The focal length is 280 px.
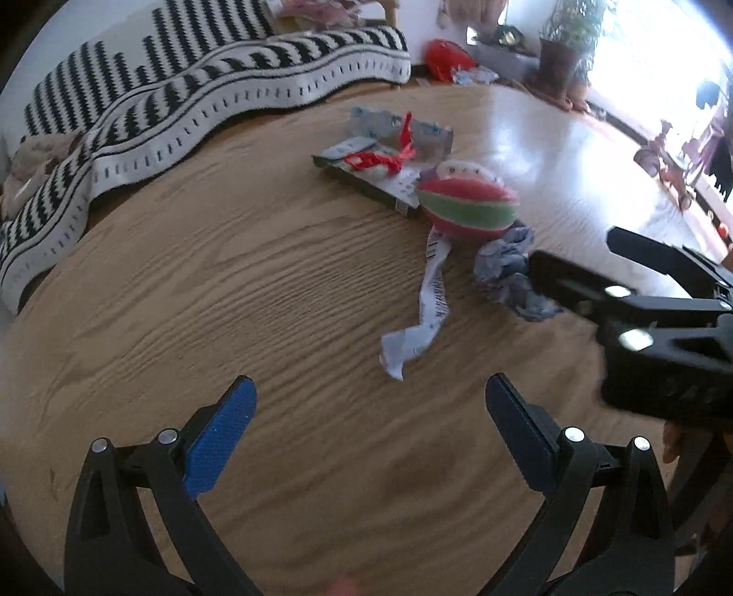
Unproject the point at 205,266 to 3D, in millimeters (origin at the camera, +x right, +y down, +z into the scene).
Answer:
(-116, -22, 176)

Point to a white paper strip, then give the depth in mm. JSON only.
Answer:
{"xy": [423, 316], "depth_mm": 134}

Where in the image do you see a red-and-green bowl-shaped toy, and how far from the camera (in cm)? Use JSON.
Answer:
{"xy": [467, 209], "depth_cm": 14.3}

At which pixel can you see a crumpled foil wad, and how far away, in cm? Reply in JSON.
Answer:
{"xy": [506, 274], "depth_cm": 13.1}

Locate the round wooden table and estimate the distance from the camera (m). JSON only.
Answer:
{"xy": [228, 298], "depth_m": 0.162}

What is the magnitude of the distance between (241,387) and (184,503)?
0.06 metres

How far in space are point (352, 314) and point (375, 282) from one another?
2.5cm

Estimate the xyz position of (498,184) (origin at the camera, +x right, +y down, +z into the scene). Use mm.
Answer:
(74, -64, 139)

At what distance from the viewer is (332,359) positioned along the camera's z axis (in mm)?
142

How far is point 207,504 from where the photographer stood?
9.9 cm

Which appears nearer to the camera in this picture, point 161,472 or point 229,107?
point 161,472

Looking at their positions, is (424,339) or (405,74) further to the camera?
(405,74)

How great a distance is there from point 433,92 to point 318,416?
439mm

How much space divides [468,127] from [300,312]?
283 mm

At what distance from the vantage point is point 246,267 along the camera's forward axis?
0.572 ft

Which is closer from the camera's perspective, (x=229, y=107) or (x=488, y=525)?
(x=488, y=525)

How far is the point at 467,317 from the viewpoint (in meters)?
0.15

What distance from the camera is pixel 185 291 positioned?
0.545ft

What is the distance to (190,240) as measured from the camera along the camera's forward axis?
0.625ft

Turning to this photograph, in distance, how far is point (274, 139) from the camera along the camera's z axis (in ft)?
0.86

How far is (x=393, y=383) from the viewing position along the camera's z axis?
13.5 cm
